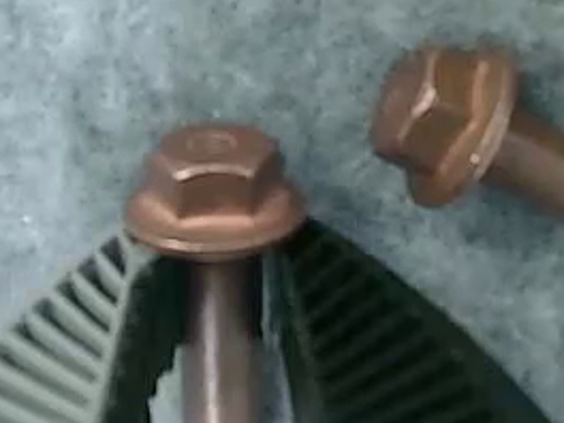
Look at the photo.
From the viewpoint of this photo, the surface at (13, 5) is 0.122m away.
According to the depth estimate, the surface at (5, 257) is 0.130m from the camera.
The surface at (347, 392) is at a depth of 0.099m.
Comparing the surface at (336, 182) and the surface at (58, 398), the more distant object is the surface at (336, 182).
